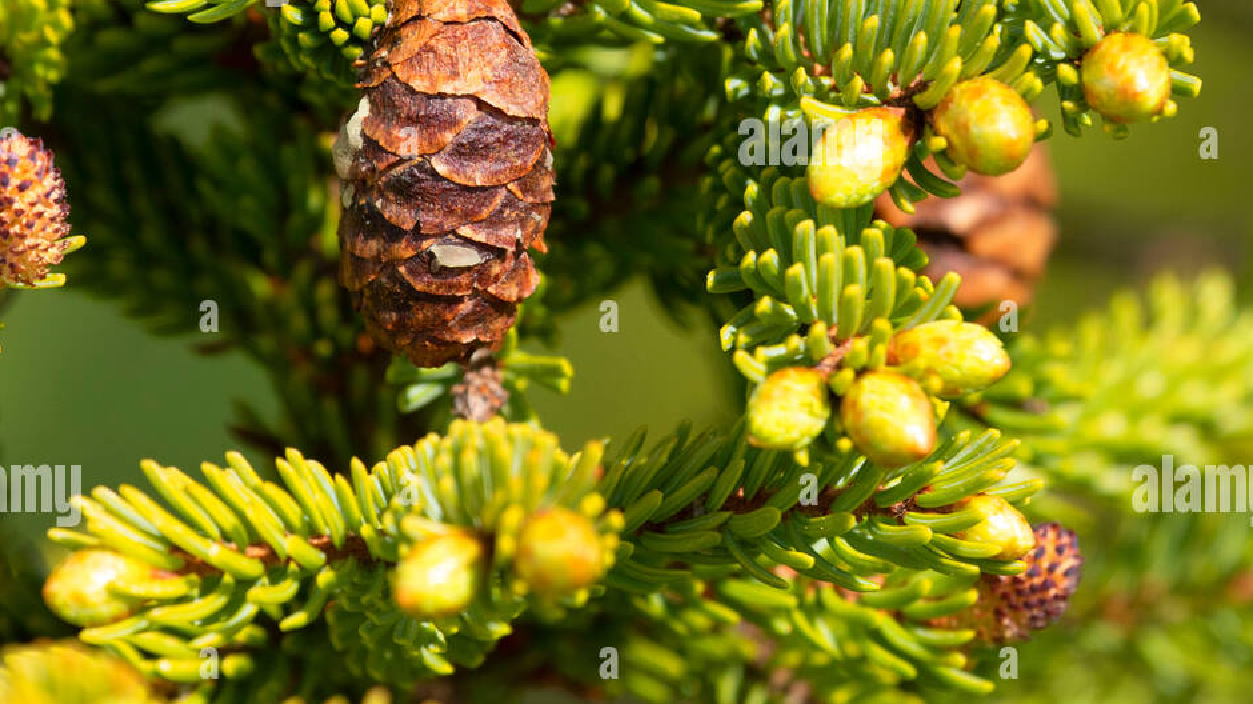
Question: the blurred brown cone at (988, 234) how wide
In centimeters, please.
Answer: 1.5 centimeters

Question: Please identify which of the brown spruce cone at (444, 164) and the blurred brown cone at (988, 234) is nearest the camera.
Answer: The brown spruce cone

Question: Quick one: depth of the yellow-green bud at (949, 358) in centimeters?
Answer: 13.0 centimeters

